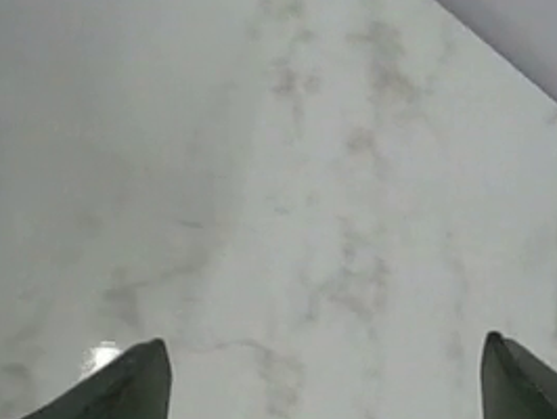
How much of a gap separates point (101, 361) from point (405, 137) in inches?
5.01

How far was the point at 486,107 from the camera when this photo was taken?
0.304 m

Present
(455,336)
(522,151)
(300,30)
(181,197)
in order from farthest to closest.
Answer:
(522,151)
(455,336)
(300,30)
(181,197)

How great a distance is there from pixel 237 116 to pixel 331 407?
0.103 m

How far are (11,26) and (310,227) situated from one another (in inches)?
4.15

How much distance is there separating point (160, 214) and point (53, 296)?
32 millimetres

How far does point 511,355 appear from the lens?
12.4cm

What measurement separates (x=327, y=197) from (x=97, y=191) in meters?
0.080

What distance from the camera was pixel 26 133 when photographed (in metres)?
0.167

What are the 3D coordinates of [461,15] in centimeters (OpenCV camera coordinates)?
(6.5, -6.8, 28.9)

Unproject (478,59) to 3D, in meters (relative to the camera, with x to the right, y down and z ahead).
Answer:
(0.072, -0.054, 0.295)

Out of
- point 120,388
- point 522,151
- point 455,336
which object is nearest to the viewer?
point 120,388

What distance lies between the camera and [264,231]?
0.734ft

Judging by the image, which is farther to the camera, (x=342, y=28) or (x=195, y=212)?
(x=342, y=28)

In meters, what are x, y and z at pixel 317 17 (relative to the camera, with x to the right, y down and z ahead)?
(0.011, -0.052, 0.227)

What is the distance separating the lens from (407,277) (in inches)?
11.05

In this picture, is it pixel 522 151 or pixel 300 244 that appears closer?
pixel 300 244

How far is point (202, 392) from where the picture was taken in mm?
214

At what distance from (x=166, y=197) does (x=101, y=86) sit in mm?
31

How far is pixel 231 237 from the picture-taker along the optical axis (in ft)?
0.703

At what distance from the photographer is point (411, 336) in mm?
288

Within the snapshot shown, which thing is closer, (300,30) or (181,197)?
(181,197)

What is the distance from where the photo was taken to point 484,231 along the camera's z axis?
317 millimetres
